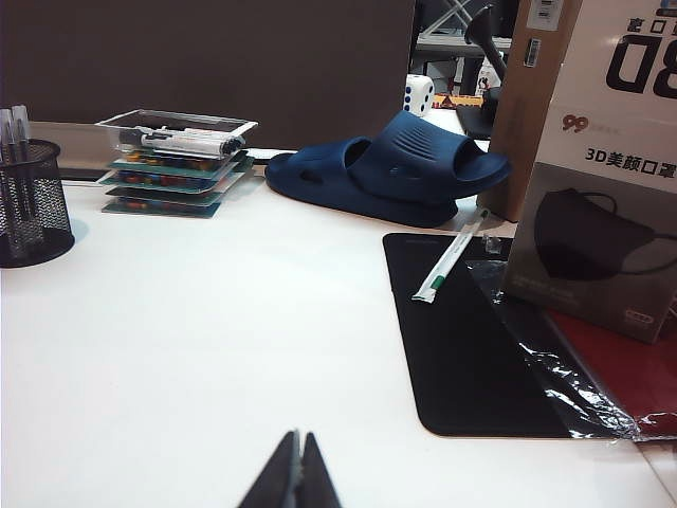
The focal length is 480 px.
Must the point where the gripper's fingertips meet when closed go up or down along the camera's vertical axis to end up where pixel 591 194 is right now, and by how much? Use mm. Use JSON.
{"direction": "up", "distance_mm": 81}

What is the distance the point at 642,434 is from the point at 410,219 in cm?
33.6

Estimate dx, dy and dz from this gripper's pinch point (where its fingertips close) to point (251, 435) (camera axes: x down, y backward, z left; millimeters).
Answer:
(74, -196, 48)

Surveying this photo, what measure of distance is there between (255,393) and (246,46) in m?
0.55

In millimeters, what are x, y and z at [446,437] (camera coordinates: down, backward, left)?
(115, -299, -63)

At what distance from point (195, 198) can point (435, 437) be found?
1.340 ft

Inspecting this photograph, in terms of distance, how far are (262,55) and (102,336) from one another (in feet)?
1.60

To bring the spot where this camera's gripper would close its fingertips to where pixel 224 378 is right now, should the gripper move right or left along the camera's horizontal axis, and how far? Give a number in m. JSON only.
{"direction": "left", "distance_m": 0.074}

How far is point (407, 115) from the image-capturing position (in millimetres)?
584

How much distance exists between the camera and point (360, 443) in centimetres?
29.1

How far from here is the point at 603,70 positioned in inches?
13.18

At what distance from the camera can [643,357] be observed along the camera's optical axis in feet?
1.21

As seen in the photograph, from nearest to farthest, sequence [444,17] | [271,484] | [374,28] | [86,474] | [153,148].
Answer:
[271,484] < [86,474] < [153,148] < [374,28] < [444,17]

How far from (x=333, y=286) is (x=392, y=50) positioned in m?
0.42

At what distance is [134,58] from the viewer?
0.70 metres

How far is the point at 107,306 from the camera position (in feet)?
1.32

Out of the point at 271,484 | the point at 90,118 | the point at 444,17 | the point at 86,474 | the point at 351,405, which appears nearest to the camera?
the point at 271,484

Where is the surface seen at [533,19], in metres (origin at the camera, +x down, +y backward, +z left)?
(-0.256, -0.533, -0.208)

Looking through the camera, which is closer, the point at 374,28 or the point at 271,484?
the point at 271,484

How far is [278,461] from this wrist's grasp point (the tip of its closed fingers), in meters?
0.007

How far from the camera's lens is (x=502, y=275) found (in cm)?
47.2

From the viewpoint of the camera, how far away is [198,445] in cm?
28.4

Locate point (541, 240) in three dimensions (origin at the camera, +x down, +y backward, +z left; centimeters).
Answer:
(-1.0, -40.0, -16.3)

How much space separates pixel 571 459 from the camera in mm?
289

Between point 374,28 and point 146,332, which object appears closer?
point 146,332

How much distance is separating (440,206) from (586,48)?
0.857ft

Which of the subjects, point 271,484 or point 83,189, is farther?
point 83,189
